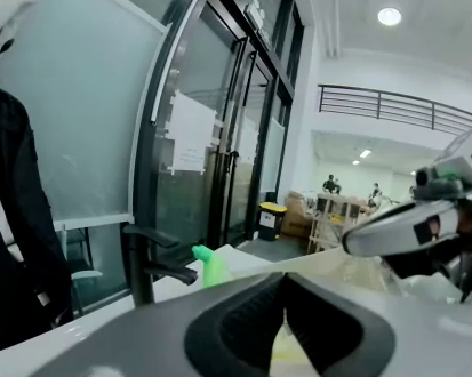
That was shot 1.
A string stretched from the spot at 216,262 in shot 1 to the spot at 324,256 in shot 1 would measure 24 cm.
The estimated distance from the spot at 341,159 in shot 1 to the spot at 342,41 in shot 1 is 339 cm.
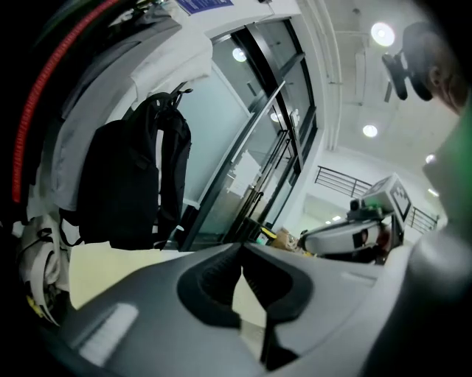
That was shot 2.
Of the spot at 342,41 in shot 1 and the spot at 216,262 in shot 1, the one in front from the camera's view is the spot at 216,262 in shot 1.
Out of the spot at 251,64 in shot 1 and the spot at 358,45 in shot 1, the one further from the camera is the spot at 358,45 in shot 1.
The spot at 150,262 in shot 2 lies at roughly 17 cm from the camera.
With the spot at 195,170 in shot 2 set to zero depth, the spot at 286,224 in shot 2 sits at 211 cm.
